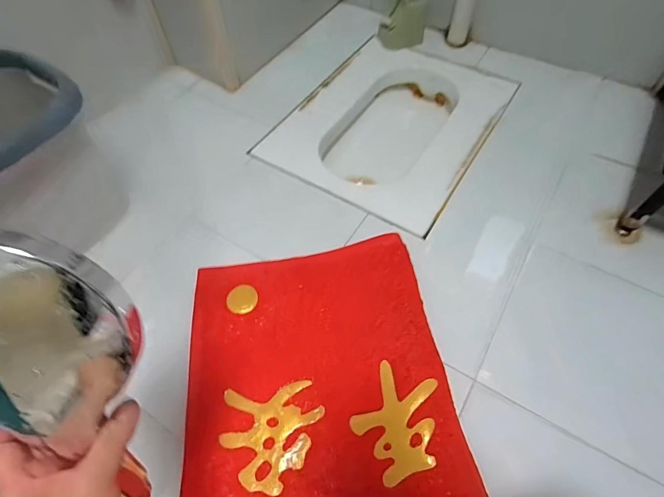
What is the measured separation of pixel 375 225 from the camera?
739 millimetres

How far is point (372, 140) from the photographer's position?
0.974 metres

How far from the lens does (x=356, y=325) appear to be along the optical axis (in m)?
0.600

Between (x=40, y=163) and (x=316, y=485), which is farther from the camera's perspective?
(x=40, y=163)

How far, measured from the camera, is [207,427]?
1.764ft

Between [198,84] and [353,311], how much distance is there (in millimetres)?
711

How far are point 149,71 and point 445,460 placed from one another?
39.26 inches

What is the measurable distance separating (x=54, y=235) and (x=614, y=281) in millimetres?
947

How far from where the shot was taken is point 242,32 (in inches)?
36.30

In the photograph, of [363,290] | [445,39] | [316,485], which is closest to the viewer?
[316,485]

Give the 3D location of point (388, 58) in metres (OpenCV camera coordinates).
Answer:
(0.149, -0.502, 0.996)

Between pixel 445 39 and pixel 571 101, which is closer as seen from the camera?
pixel 571 101

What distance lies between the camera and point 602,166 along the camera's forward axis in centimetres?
79.3

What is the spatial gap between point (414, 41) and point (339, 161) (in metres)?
0.424

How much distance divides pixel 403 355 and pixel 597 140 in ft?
2.278

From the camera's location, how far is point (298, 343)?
60.3cm

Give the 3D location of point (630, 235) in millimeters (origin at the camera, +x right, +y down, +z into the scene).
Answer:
(555, -24, 694)

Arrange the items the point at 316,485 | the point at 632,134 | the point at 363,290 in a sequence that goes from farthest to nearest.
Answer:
the point at 632,134, the point at 363,290, the point at 316,485

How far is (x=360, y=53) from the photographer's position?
3.404ft

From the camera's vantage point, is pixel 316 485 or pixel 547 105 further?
pixel 547 105

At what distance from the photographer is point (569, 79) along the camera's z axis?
926 mm

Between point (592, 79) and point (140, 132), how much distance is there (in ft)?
3.588

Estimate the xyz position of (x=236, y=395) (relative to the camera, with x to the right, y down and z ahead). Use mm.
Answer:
(-140, 217, 562)
